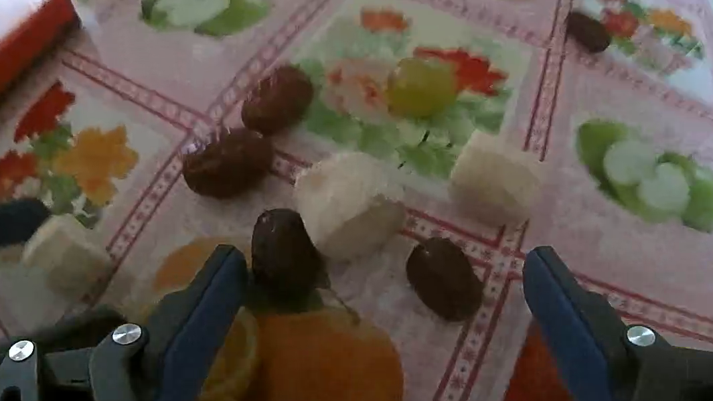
Out of the green grape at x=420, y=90 and the orange at x=331, y=368, the wider one in real life is the orange.
The pale chunk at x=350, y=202 is the target; the vertical direction the orange at x=331, y=368 needs to travel in the image is up.
The displacement taking the orange at x=331, y=368 to the green grape at x=420, y=90, expressed in the camera's left/right, up/down and forward/back, is 0.03 metres to the right, 0.09 metres up and 0.04 metres forward.
